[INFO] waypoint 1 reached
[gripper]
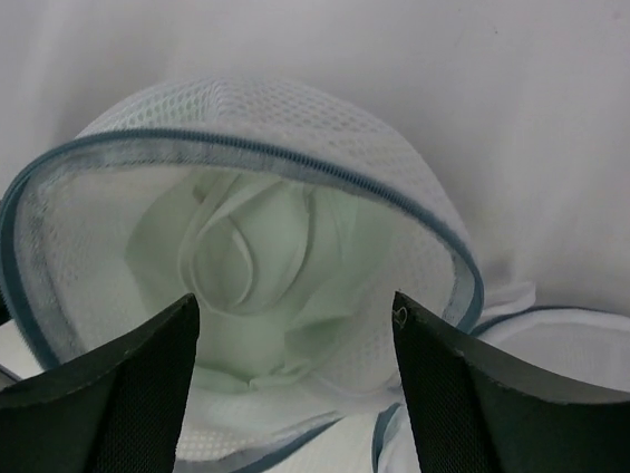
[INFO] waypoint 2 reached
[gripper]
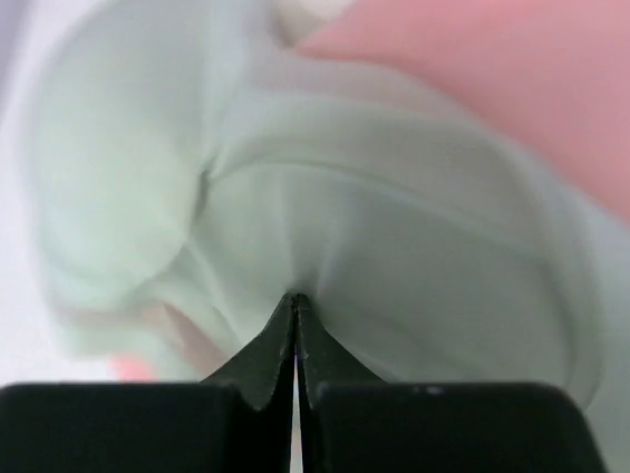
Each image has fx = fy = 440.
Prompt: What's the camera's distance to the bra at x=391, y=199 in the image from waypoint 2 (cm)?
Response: 22.0

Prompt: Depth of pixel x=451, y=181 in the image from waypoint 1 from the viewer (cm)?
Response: 21.3

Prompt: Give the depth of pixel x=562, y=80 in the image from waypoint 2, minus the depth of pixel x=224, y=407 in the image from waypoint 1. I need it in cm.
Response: 3.3

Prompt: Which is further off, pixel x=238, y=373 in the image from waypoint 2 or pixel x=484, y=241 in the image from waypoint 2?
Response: pixel x=484, y=241 in the image from waypoint 2

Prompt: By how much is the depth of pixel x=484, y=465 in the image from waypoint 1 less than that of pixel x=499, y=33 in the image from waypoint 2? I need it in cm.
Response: 14.1

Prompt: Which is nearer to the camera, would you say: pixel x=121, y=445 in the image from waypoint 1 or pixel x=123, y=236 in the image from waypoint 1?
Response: pixel x=121, y=445 in the image from waypoint 1

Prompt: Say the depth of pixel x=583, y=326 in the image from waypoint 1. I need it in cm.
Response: 20.1

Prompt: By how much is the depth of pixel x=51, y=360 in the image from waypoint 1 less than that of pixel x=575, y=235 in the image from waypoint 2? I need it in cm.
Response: 6.5

